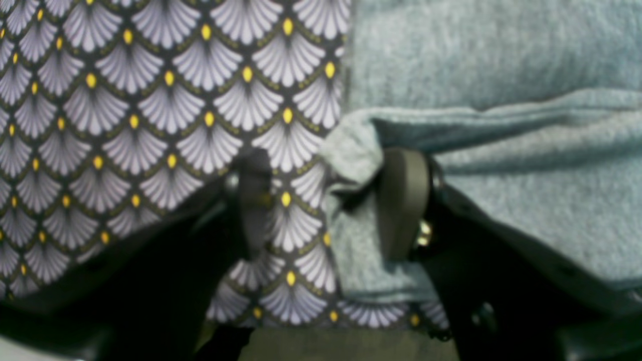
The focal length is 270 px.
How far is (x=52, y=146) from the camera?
0.138 metres

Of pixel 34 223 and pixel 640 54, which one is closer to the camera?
pixel 640 54

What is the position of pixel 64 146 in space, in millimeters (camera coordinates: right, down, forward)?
(-134, -19, 138)

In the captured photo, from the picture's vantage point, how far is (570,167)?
11.9 cm

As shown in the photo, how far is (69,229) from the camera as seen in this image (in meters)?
0.142

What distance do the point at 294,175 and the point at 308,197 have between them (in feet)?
0.040

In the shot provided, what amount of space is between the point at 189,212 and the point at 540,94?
14.1 cm

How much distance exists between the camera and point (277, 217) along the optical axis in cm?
13.3

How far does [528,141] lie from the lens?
117 millimetres

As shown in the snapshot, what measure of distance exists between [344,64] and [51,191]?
16.4 cm

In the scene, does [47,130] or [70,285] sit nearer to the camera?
[70,285]

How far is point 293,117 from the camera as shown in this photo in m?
0.127

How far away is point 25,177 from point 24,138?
0.068 ft

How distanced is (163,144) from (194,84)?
33mm

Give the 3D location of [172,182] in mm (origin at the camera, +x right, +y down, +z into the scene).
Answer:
(-76, -1, 135)

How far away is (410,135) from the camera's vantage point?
11.4 centimetres

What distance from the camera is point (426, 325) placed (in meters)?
0.131

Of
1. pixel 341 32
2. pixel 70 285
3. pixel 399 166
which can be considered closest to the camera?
pixel 70 285

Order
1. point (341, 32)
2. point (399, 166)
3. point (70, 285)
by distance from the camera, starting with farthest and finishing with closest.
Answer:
point (341, 32) > point (399, 166) > point (70, 285)

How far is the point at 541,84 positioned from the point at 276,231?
13.3 cm

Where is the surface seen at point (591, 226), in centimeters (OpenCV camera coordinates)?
(11.7, 1.9, 11.9)

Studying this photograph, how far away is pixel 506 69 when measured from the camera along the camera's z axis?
0.111m

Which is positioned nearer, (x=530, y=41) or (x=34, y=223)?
(x=530, y=41)
